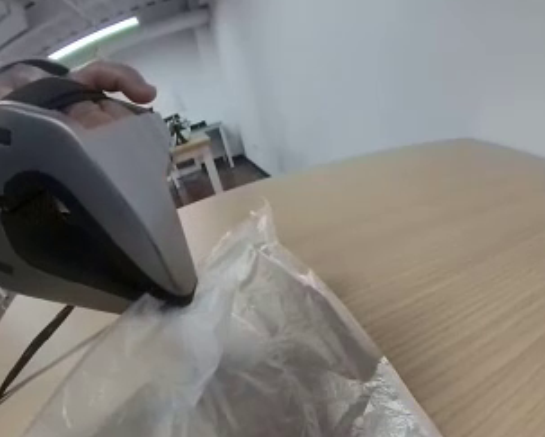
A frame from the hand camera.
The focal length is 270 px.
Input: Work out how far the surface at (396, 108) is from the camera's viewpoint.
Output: 89.0 centimetres
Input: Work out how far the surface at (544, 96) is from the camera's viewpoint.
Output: 39.0 centimetres
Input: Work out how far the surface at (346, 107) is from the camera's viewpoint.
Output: 123.0 centimetres
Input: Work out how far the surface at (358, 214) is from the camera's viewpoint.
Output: 27.9 centimetres
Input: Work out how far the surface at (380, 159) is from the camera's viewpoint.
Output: 47.0 centimetres
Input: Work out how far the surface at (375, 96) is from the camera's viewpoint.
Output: 99.7 centimetres
